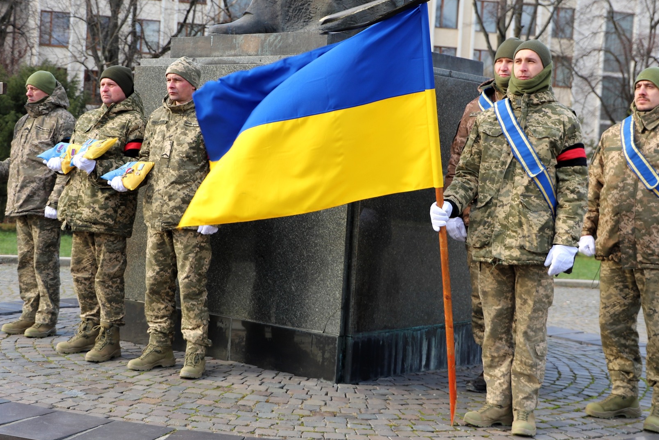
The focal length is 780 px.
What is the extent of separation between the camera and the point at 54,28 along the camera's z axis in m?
33.5

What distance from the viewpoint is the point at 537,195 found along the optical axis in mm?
4426

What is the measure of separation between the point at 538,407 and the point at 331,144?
2181 millimetres

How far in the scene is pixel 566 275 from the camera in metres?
16.6

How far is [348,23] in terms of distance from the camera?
5.74 meters

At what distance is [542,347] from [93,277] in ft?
11.2

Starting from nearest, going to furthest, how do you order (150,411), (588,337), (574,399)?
1. (150,411)
2. (574,399)
3. (588,337)

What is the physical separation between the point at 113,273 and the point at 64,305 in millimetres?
2816

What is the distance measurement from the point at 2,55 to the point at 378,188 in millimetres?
22597

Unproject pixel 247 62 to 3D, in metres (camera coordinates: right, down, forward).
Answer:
(-0.62, -1.18, 5.76)

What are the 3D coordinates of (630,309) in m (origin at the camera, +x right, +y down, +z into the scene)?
(1.90, 0.56, 4.96)

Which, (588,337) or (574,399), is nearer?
(574,399)

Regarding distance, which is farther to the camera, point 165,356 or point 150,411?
point 165,356

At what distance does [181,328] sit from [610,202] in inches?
123

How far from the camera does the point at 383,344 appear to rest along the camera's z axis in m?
5.51

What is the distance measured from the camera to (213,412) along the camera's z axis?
4.39m

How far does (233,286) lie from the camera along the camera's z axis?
5.77m

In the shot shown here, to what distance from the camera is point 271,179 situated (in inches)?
183

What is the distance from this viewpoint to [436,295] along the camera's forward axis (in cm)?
597

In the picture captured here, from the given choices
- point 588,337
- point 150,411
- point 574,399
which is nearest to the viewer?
point 150,411

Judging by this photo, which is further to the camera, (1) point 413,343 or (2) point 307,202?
(1) point 413,343

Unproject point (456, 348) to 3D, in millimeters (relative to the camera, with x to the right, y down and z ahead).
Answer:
(999, 1015, 6186)

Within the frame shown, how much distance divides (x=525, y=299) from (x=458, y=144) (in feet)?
4.59
